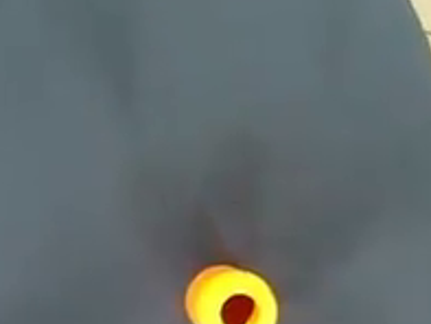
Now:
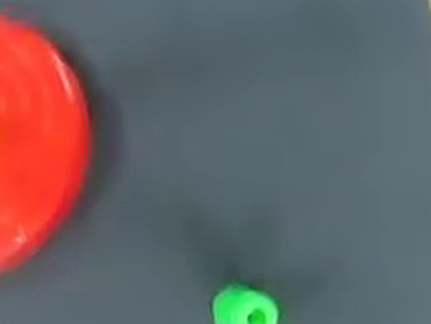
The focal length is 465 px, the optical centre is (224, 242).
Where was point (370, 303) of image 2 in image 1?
out of view
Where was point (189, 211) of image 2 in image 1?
out of view
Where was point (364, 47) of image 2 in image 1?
[332, 226]
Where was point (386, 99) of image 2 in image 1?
[371, 310]
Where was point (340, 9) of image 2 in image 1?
[287, 165]
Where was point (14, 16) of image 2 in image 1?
out of view
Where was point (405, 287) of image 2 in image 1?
out of view
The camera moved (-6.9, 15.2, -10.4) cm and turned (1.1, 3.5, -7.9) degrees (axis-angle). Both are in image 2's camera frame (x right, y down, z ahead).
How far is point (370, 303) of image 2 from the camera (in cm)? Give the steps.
Same point in image 1: out of view, so can't triangulate
Depth by eye: about 30.8 cm
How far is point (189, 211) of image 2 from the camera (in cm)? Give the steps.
Same point in image 1: out of view, so can't triangulate
Depth by eye: about 29.0 cm
